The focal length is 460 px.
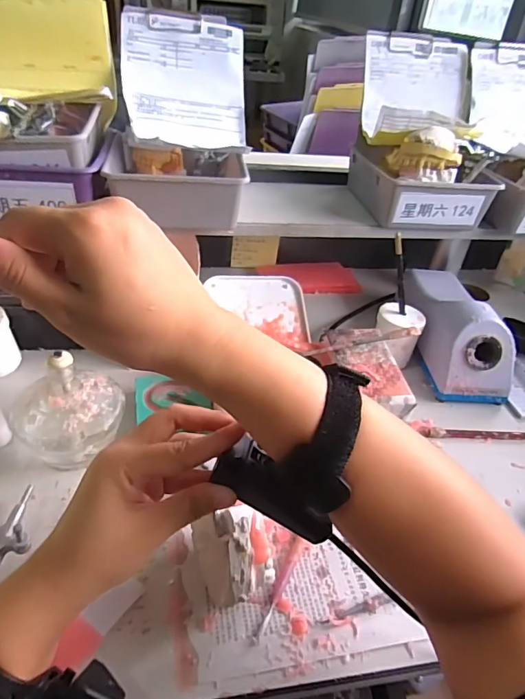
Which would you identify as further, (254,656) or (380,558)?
(254,656)

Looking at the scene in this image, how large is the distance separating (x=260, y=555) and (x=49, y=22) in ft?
2.070

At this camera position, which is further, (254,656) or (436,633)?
(254,656)

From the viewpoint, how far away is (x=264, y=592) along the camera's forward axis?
1.138ft

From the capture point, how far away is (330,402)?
0.233 metres

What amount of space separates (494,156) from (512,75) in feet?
0.643

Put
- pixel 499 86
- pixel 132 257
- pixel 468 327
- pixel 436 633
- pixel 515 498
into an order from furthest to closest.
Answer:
pixel 499 86
pixel 468 327
pixel 515 498
pixel 436 633
pixel 132 257

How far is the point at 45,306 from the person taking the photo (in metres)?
0.203

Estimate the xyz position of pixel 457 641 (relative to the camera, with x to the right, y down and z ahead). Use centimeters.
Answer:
(10.2, 15.4, 24.1)

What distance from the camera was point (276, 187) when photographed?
25.66 inches

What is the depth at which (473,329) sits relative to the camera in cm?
51.9

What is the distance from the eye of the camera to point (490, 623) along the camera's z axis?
228mm

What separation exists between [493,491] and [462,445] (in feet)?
0.183

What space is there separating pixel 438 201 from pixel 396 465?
1.444 feet

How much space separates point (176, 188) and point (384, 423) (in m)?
0.378

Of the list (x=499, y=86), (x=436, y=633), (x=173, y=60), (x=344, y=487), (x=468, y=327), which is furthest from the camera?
(x=499, y=86)

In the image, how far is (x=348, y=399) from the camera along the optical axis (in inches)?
9.33

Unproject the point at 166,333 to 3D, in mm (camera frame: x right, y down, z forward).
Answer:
(-44, -7, 212)

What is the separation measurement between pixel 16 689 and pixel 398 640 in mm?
247

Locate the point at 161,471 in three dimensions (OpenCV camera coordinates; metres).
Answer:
(-0.058, 0.070, 0.263)

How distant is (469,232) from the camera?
62.0 centimetres

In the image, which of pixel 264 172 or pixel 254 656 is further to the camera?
pixel 264 172

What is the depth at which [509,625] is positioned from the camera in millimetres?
224
